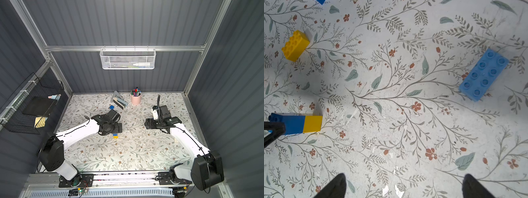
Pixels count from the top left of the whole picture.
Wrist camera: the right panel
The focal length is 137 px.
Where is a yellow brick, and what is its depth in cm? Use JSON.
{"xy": [295, 45], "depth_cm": 31.8}
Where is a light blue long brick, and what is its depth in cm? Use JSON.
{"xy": [483, 75], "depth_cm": 19.0}
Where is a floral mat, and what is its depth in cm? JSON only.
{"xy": [303, 152], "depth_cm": 30.8}
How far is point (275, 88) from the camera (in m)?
0.359
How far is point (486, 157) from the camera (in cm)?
19.7
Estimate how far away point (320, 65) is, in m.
0.315
